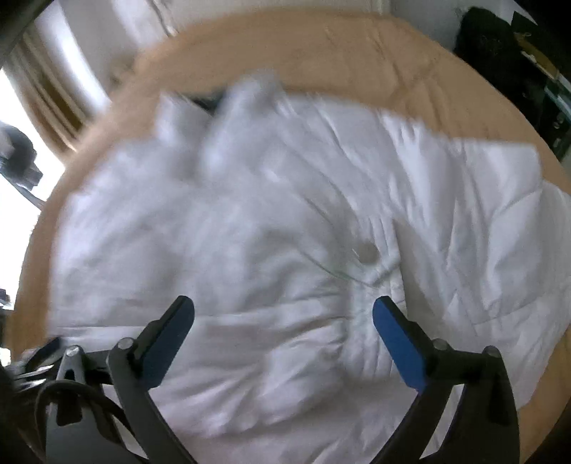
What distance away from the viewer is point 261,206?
0.652ft

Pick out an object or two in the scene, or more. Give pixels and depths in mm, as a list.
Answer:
- snap button (367, 251): 159 mm

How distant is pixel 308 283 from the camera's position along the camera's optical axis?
0.161 m

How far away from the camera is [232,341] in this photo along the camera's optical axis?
151 millimetres

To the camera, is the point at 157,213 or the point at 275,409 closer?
the point at 275,409

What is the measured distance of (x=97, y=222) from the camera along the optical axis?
0.230m

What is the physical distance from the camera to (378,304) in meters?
0.105

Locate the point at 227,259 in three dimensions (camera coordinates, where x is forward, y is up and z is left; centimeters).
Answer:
(18.6, -2.2, 4.4)

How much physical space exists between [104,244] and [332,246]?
265mm

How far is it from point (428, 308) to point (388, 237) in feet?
0.215

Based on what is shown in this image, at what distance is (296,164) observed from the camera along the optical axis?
0.687ft

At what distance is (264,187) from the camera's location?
20.6 cm

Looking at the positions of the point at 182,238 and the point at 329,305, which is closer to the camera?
the point at 329,305

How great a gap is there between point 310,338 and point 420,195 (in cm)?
14.9

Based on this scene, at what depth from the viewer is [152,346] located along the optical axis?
0.221ft

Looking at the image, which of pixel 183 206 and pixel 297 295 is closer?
pixel 297 295

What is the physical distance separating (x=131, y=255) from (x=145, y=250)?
0.86 inches

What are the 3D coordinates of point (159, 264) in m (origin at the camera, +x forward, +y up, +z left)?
(0.196, -0.031, 0.119)
